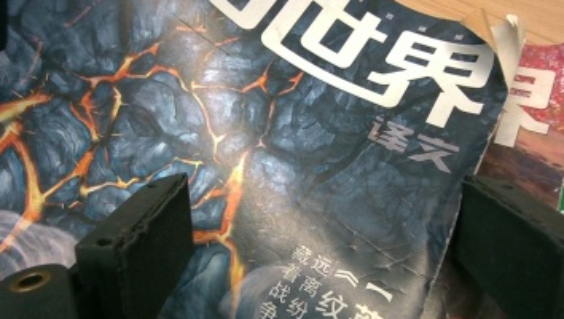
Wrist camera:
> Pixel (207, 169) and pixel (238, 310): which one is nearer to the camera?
pixel (238, 310)
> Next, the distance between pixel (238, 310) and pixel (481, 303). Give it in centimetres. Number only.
6.0
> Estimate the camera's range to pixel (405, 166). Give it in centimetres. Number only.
9.6
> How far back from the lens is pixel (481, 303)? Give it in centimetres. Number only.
8.3
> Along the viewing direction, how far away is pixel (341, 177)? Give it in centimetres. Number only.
9.7
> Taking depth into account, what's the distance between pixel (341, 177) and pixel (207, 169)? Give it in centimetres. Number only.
3.9
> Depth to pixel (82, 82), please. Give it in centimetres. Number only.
12.2
